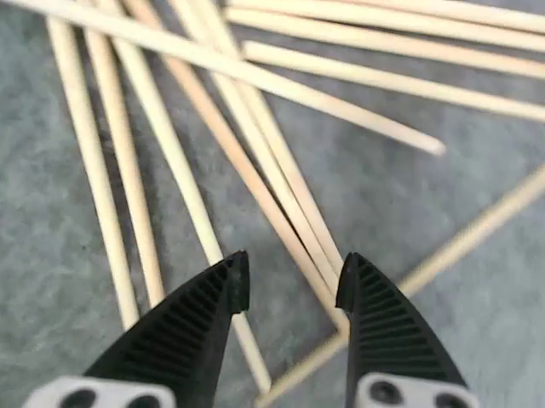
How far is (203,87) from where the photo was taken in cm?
12.7

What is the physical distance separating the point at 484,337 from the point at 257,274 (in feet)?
0.542

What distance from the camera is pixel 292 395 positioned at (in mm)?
198

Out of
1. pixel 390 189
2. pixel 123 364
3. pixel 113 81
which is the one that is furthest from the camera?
pixel 390 189

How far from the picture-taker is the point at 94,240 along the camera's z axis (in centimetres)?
13.5

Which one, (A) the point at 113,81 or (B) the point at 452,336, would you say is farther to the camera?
(B) the point at 452,336

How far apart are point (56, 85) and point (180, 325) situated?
0.079 meters

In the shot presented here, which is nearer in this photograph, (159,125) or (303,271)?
(159,125)

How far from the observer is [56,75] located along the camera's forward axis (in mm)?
114

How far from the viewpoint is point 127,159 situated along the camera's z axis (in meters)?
0.125

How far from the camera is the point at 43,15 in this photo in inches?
4.21

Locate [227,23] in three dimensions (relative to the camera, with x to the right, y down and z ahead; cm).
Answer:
(-1.3, -5.6, 12.3)

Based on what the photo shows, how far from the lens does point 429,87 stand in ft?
0.497

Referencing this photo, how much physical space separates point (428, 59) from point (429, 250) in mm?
88

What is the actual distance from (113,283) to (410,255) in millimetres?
130

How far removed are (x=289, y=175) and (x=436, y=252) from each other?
0.093 m

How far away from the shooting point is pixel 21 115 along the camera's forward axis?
0.377 ft

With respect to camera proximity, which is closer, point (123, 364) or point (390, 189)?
point (123, 364)

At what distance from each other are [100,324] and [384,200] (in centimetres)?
12.3

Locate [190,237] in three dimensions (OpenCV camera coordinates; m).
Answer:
(-0.030, 0.014, 0.146)

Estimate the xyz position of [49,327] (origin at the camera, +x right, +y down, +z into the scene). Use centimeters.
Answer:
(-8.1, 4.7, 14.3)

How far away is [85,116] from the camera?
11.8cm

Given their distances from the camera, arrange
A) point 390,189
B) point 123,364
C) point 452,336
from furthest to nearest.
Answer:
1. point 452,336
2. point 390,189
3. point 123,364
